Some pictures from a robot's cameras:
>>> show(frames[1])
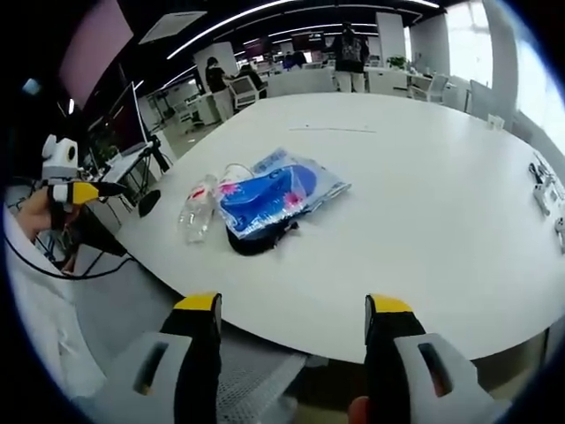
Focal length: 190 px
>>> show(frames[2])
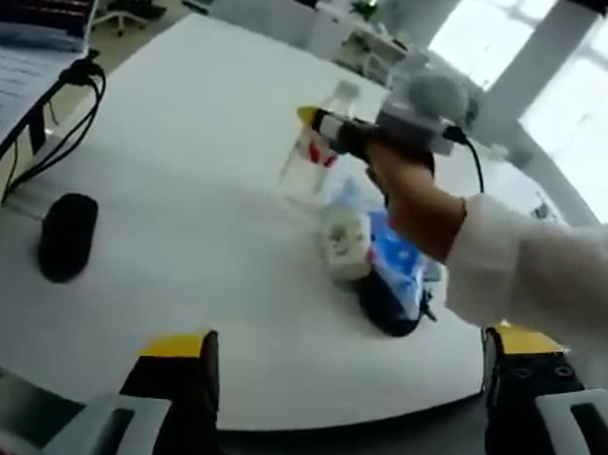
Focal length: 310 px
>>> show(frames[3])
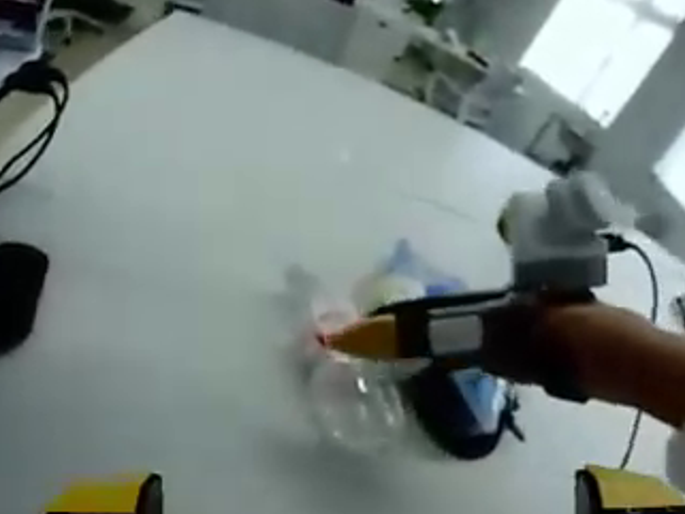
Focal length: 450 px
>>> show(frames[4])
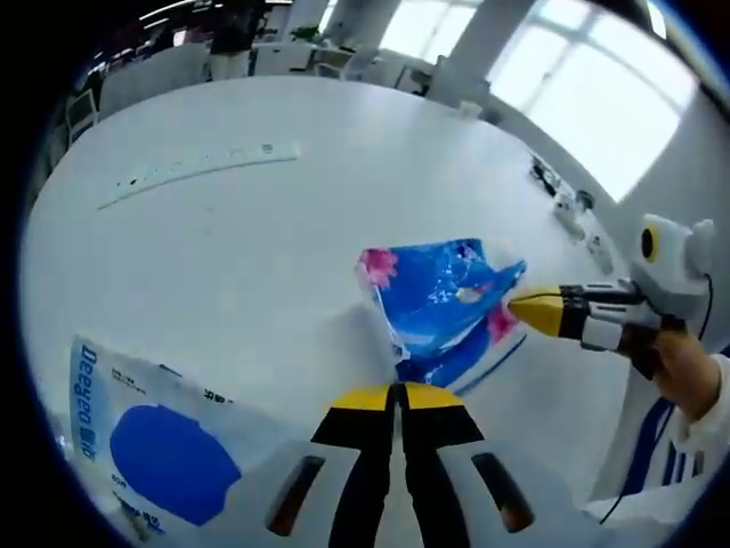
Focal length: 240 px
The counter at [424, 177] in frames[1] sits 0.324 m from the camera.
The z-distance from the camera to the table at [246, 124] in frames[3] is 0.669 m.
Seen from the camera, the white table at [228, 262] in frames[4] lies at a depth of 0.159 m.
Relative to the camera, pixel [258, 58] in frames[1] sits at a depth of 2.636 m.
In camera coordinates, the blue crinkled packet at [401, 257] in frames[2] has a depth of 0.419 m.
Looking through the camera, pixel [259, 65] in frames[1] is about 2.680 m away.
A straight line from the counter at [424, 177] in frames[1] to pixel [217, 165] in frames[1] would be 0.550 m long.
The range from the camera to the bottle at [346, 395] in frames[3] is 0.376 m.
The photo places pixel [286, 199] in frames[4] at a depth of 0.216 m.
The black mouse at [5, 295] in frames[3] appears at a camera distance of 0.269 m.
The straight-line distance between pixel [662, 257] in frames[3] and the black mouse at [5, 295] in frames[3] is 2.031 m.
